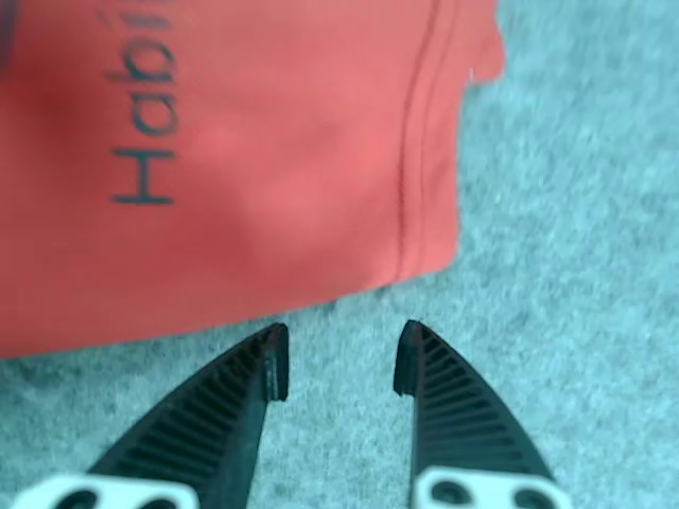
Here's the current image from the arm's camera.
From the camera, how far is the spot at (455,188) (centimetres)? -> Its depth is about 16.5 cm.
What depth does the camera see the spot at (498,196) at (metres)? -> Close to 0.165 m.
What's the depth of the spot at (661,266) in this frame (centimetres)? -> About 16.6 cm.
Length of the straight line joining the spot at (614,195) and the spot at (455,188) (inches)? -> Approximately 2.2 in.
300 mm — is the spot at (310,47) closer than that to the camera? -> yes
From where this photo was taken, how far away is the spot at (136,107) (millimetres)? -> 157 mm, roughly.
